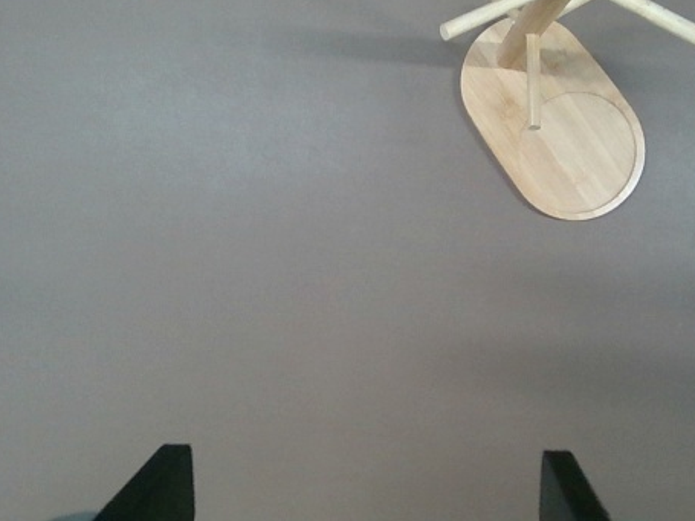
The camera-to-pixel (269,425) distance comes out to 64.9 cm.
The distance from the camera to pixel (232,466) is 65.9 cm.
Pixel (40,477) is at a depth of 68.4 cm.
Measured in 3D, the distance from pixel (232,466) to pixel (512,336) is 33.4 cm.
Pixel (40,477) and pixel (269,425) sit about 26.3 cm from each other.
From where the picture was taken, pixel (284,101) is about 60.8 cm away.
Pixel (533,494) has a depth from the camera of 62.7 cm.
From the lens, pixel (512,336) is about 61.0 cm away.
